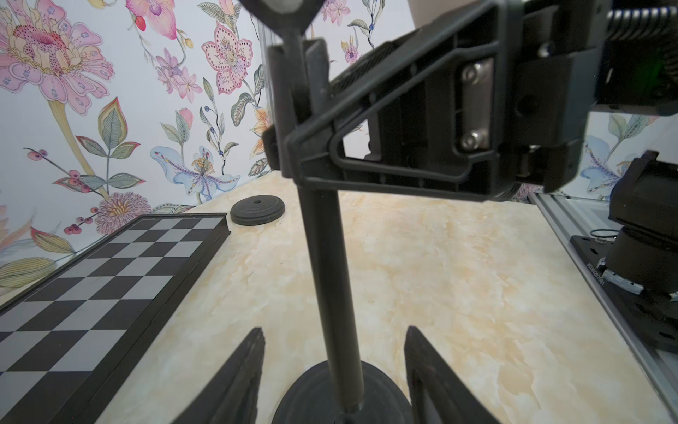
(1) Would you disagree or agree that, from the camera's view, the round black ribbed base disc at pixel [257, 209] is not on the gripper's right?
Solution: agree
(2) Measuring x from the photo's centre, increasing to the left, is the chessboard at pixel [81, 325]'s horizontal error positive or negative?
Solution: positive
